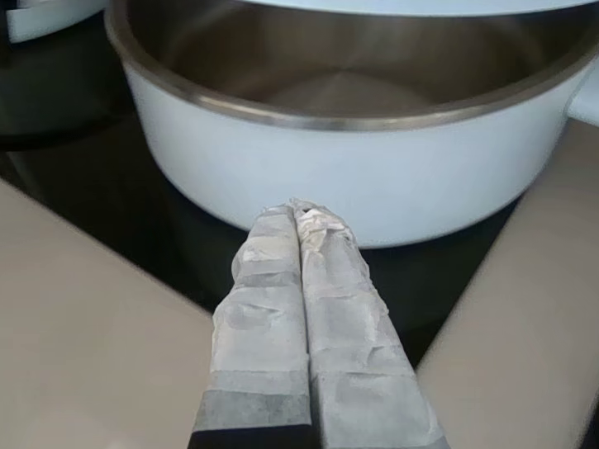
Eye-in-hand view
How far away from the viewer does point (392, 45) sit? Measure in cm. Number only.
46.2
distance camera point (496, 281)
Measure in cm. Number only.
32.4
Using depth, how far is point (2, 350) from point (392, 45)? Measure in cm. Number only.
37.7
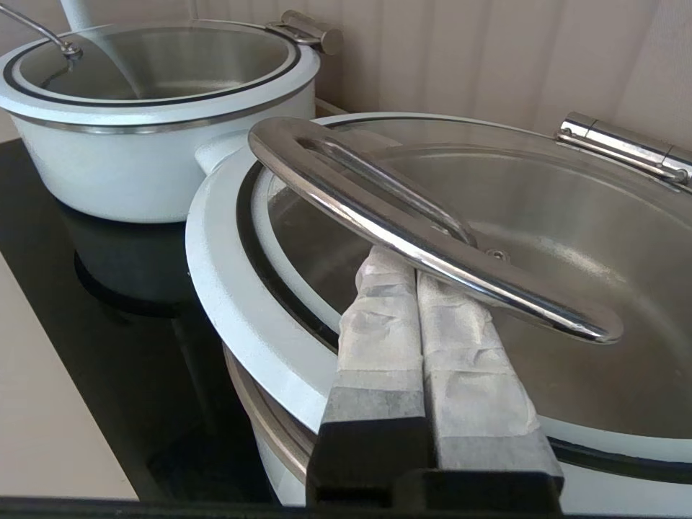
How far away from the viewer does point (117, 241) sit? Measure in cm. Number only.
47.5
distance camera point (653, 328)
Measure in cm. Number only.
27.5
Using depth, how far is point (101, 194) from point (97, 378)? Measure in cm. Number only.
20.7
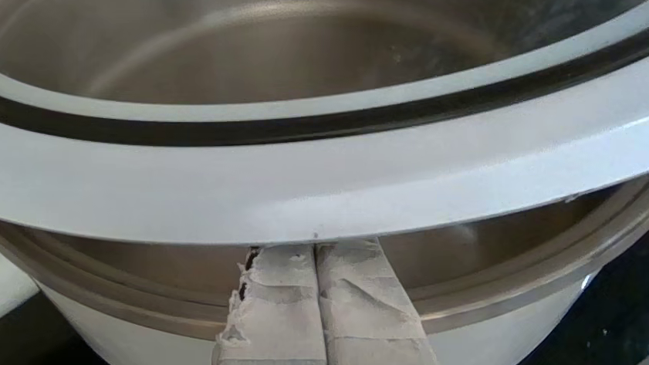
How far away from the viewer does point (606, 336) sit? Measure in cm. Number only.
26.9
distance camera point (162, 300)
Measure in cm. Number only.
12.5
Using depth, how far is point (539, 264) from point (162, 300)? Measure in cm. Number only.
9.6
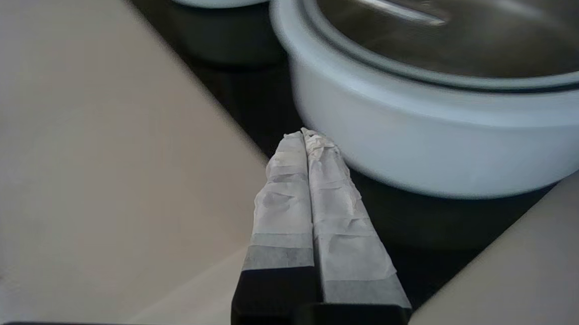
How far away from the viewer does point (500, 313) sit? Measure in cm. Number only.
23.4
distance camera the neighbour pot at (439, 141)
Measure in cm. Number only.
23.7
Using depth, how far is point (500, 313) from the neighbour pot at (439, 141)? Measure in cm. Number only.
13.0
